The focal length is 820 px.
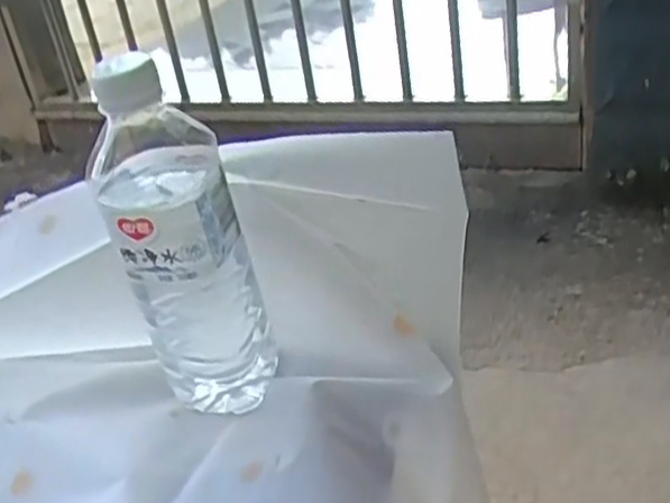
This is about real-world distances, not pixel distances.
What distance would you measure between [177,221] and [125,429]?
14.3cm

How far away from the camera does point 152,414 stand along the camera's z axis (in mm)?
485

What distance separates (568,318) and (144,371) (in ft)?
3.183

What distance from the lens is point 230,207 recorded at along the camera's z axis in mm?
441

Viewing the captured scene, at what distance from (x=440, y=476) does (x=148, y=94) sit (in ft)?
0.794

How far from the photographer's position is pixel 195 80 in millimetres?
2221

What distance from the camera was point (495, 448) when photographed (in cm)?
113.1

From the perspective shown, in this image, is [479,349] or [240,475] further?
[479,349]

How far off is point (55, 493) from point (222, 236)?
0.167 m

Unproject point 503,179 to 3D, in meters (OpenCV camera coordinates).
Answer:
(0.361, -0.155, 1.754)

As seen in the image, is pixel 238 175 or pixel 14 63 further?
pixel 14 63

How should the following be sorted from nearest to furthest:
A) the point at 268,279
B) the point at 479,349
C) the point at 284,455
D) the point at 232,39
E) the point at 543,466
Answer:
the point at 284,455
the point at 268,279
the point at 543,466
the point at 479,349
the point at 232,39

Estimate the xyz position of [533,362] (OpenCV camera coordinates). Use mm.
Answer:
(307, 171, 1262)

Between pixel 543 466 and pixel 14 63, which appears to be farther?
pixel 14 63

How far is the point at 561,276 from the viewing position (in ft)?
4.762

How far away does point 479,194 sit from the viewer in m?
1.751

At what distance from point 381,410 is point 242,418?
0.086 meters

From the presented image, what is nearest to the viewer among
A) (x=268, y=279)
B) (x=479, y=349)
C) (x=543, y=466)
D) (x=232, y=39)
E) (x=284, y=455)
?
(x=284, y=455)

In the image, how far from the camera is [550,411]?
1172 millimetres

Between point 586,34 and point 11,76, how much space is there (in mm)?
1548

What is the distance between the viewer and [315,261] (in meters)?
0.458

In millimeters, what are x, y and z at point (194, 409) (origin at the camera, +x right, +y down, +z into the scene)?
(-84, 94, 490)

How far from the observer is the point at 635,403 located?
45.30 inches
